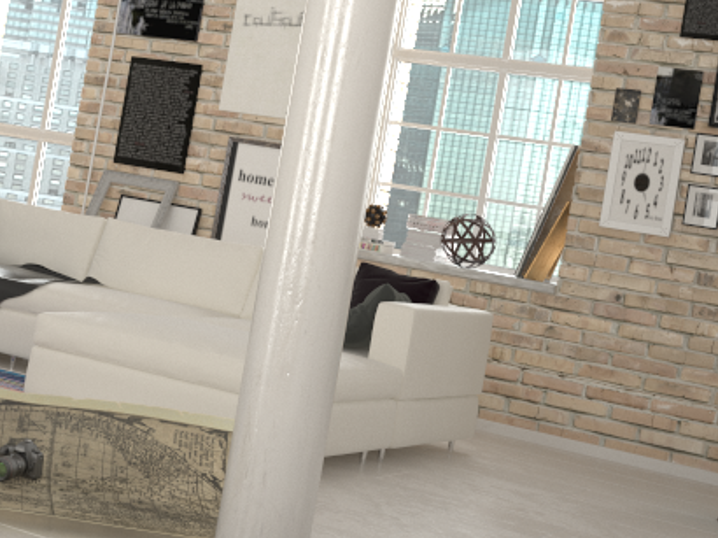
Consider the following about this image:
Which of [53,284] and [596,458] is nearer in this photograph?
[53,284]

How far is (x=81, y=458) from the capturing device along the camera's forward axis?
510 cm

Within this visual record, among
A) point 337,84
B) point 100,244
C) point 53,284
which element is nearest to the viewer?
point 337,84

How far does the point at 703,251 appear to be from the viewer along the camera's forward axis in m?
8.30

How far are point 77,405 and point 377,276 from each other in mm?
2540

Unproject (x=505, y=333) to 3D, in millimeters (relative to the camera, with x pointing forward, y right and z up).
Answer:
(8678, 777, -343)

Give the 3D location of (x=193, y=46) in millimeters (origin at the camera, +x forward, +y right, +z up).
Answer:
(9497, -1014, 1367)

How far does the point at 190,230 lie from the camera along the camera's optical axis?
939cm

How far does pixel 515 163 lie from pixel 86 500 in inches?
204

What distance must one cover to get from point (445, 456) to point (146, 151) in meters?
3.22

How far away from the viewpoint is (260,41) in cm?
929

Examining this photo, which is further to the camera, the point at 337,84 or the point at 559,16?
the point at 559,16

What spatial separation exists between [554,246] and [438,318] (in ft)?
6.60

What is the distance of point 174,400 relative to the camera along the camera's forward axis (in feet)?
19.1

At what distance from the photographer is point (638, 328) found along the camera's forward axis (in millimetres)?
8405

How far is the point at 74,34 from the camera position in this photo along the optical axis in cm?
1066

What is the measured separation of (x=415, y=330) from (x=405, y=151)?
3.18m

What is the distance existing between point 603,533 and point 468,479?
0.86 metres

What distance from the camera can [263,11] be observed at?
9.29 m

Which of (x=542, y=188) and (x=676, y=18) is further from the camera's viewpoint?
(x=542, y=188)

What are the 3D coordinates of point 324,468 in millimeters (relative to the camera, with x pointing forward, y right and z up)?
(6262, -143, -783)

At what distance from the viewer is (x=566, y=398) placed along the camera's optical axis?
28.0 feet

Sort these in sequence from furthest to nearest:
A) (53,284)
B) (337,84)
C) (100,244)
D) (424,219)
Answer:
(424,219), (100,244), (53,284), (337,84)
